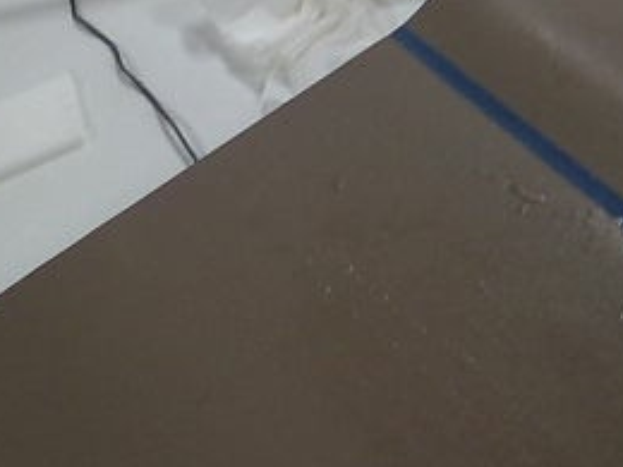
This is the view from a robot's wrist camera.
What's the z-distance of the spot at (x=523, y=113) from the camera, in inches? 21.4 inches
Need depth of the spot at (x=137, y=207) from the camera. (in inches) 22.8 inches
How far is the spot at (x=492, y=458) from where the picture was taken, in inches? 17.7 inches
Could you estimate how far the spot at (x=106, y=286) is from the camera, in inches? 21.9 inches
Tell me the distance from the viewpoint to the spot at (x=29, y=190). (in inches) 30.1 inches
